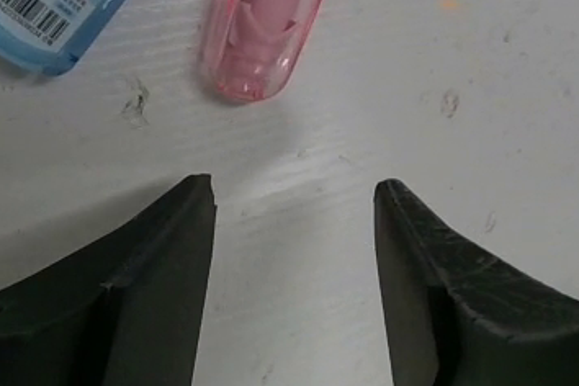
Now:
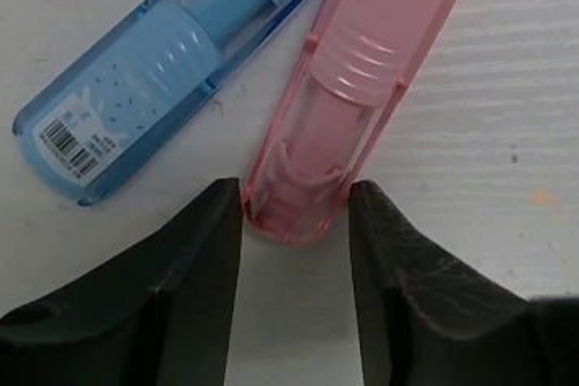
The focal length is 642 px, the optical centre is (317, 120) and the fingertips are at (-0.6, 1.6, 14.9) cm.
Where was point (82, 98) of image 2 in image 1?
out of view
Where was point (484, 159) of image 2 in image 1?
out of view
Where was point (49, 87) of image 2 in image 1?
out of view
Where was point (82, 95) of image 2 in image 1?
out of view
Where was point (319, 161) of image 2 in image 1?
[278, 15]
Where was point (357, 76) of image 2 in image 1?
out of view
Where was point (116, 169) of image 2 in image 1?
[86, 28]
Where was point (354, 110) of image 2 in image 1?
out of view
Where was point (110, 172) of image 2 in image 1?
[80, 33]
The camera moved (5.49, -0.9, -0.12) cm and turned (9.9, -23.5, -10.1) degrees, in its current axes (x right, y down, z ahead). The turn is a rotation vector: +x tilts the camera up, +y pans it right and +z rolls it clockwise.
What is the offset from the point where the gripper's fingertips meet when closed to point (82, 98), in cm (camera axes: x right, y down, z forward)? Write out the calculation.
In image 1: out of view, so can't triangulate
Depth ≈ 13.7 cm
Right of the camera = (x - centre x) × depth / focal length = (82 - 317) × 13.7 / 642 = -5.0 cm
Down from the camera = (y - centre y) × depth / focal length = (98 - 120) × 13.7 / 642 = -0.5 cm
From the fingertips = (right, down, depth) - fingertips = (-5.0, -0.5, 13.7) - (-0.6, 1.6, 14.9) = (-4.4, -2.1, -1.2) cm
If I closed now, would that point be between the fingertips? no
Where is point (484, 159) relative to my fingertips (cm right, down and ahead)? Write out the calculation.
In image 1: out of view, so can't triangulate
Depth ≈ 15.2 cm
Right of the camera = (x - centre x) × depth / focal length = (484 - 317) × 15.2 / 642 = 4.0 cm
Down from the camera = (y - centre y) × depth / focal length = (159 - 120) × 15.2 / 642 = 0.9 cm
From the fingertips = (right, down, depth) - fingertips = (4.0, 0.9, 15.2) - (-0.6, 1.6, 14.9) = (4.6, -0.7, 0.3) cm
If I closed now, would that point be between the fingertips? maybe
